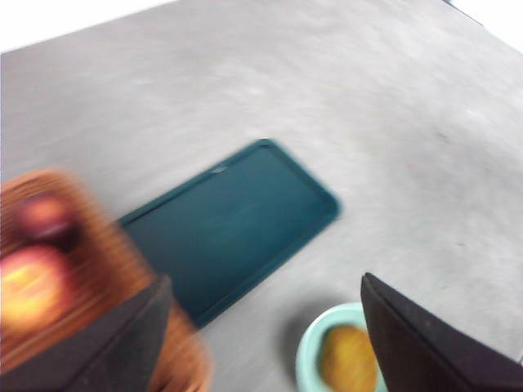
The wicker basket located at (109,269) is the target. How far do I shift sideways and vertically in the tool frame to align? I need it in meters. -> 0.167 left, 0.138 down
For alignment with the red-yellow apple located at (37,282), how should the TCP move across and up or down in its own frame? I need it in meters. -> 0.202 left, 0.113 down
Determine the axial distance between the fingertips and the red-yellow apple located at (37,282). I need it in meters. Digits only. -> 0.174
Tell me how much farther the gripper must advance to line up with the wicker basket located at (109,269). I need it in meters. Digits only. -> 0.234
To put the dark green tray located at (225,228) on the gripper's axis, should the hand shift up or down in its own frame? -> down
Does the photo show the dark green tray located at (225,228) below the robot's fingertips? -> No
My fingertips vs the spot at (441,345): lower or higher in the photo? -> Higher
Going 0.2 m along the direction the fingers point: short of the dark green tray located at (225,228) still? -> Yes
